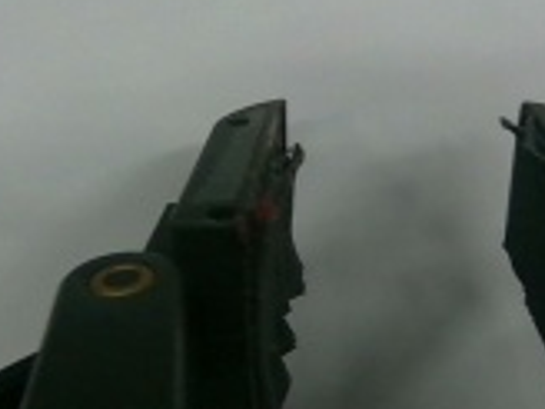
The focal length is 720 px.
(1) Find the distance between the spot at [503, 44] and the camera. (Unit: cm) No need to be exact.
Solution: The camera is 15 centimetres from the spot at [503, 44].
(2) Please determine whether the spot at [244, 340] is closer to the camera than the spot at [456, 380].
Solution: Yep
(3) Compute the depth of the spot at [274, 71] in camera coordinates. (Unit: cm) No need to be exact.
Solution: Its depth is about 15 centimetres.
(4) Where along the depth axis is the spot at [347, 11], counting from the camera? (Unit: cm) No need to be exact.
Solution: Roughly 16 centimetres.
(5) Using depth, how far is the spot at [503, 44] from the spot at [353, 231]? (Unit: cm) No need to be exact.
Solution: Just about 5 centimetres.
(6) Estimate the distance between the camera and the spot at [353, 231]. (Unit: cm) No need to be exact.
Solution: 14 centimetres from the camera.
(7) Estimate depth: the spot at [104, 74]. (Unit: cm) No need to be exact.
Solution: It's roughly 15 centimetres from the lens.
